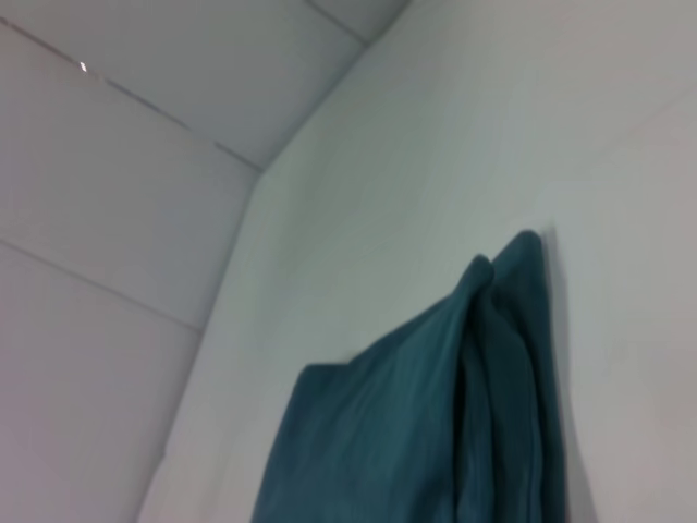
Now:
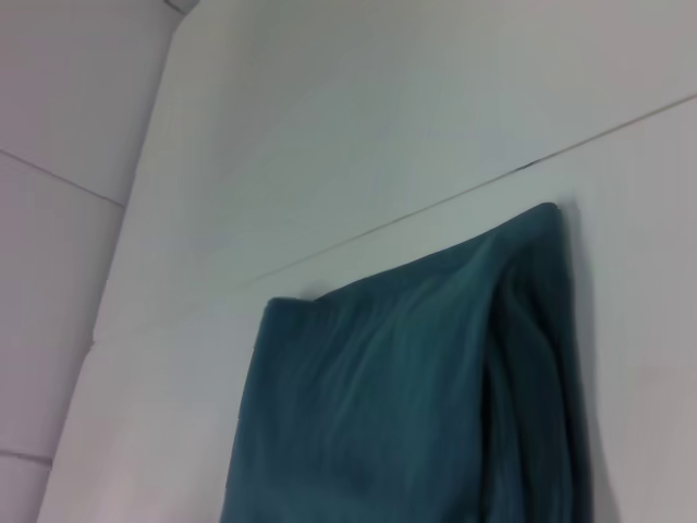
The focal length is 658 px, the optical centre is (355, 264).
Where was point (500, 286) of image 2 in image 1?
[478, 296]
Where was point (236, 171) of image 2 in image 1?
[292, 276]
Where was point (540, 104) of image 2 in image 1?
[526, 159]
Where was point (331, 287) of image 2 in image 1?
[359, 351]
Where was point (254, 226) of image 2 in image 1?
[302, 317]
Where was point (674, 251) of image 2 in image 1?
[630, 245]
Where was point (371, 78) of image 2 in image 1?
[399, 176]
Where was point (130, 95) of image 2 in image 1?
[214, 234]
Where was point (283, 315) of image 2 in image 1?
[314, 377]
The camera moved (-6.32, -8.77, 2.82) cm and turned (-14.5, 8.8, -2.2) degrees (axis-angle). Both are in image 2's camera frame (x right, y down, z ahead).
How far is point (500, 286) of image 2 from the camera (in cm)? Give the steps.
Same point in image 1: (478, 296)
Lens distortion: small
Without the rotation = (478, 296) rotated by (14.5, -8.8, 2.2) degrees = (378, 131)
Shift in y = 131 - 286 = -155 px
Pixels from centre = 131 - 264 = -133 px
Depth = (focal length × move down - pixels from centre × move ahead) / shift = (658 × (-8.77) - (-133) × 2.82) / (-155) = (-5770.66 - (-375.06)) / (-155) = -5395.6 / (-155) = 34.8 cm
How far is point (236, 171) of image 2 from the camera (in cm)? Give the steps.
Same point in image 1: (292, 276)
Lens distortion: small
Without the rotation = (292, 276) rotated by (14.5, -8.8, 2.2) degrees = (187, 100)
Shift in y = 100 - 171 = -71 px
Pixels from centre = 100 - 264 = -164 px
Depth = (focal length × move down - pixels from centre × move ahead) / shift = (658 × (-8.77) - (-164) × 2.82) / (-71) = (-5770.66 - (-462.48)) / (-71) = -5308.18 / (-71) = 74.8 cm
